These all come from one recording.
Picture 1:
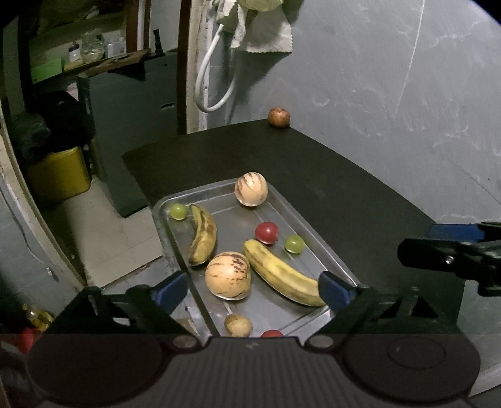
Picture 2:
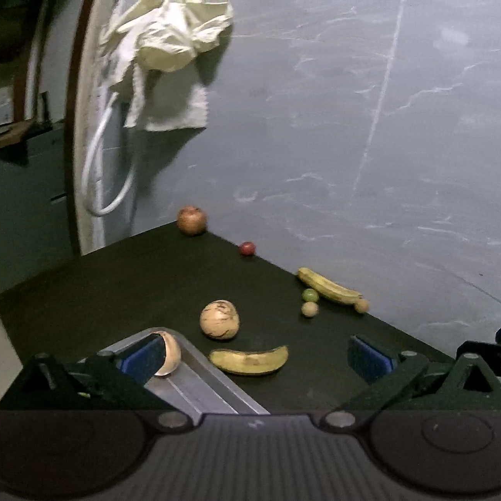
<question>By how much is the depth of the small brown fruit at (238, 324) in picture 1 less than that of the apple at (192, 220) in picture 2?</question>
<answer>37.8 cm.</answer>
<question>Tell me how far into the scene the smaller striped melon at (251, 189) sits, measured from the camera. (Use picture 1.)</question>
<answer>34.7 cm.</answer>
